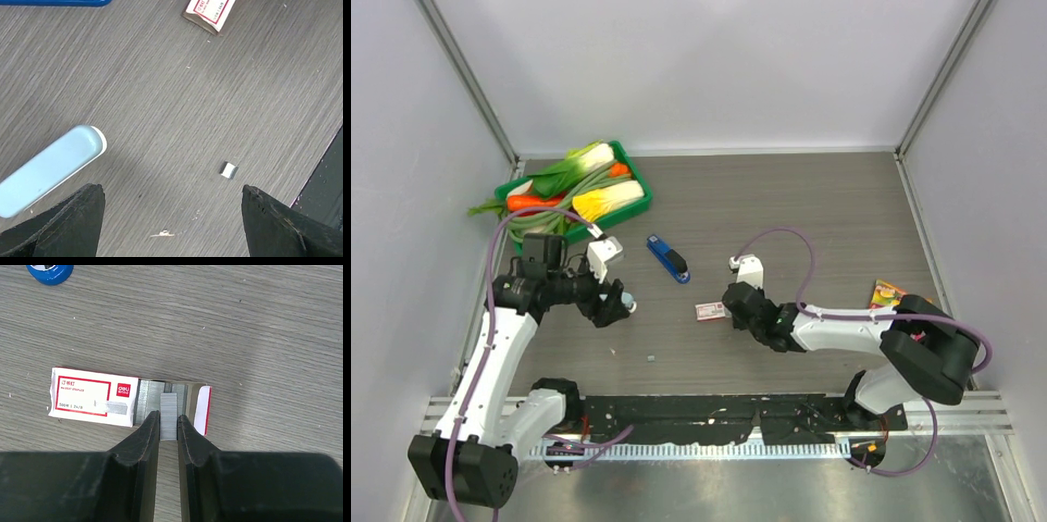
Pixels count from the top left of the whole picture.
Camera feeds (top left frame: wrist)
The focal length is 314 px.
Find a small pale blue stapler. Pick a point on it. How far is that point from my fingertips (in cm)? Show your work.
Where the fingertips would meet: at (171, 190), depth ≈ 14.9 cm
Small pale blue stapler: at (46, 172), depth ≈ 24.4 cm
Forward = object depth - fingertip depth = 24.4 - 14.9 = 9.5 cm
Right of the fingertips ≈ -10.0 cm
Down from the fingertips ≈ -0.2 cm
Distance = √(forward² + right² + down²) = √(9.5² + (-10.0)² + (-0.2)²) = 13.8 cm
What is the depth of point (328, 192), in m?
0.339
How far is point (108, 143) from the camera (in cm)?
29.9
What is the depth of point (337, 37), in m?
0.342
